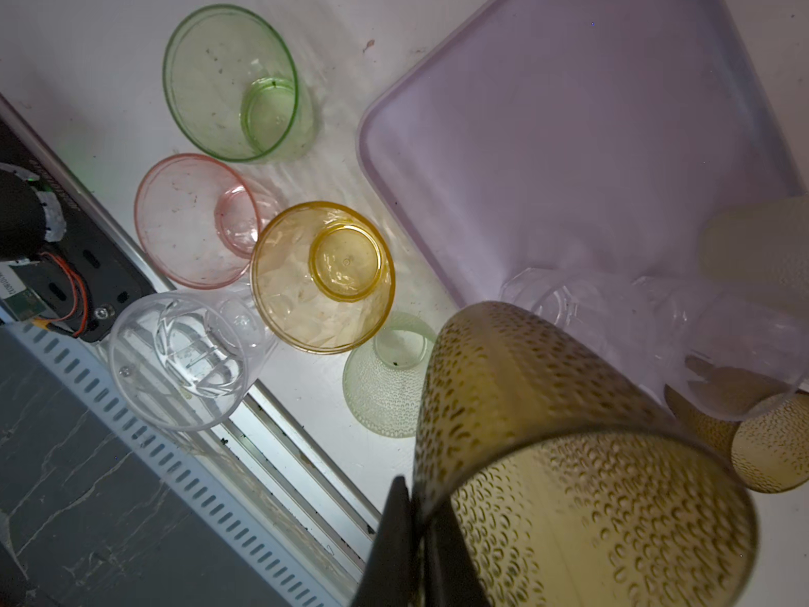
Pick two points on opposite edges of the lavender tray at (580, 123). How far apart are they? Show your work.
Physical size ≈ 28.6 cm
Opposite edges: (396, 217), (750, 64)
Size in the image = √((750 − 396)² + (217 − 64)²) = 386 px
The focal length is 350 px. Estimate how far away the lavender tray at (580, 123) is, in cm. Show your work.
Depth = focal length × physical size / size in the image = 350 × 28.6 / 386 = 25.9 cm
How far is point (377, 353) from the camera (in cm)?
30.2
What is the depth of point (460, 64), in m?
0.255
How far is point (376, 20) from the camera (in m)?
0.250
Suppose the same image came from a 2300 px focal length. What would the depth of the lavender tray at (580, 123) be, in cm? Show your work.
Depth = focal length × physical size / size in the image = 2300 × 28.6 / 386 = 170.4 cm
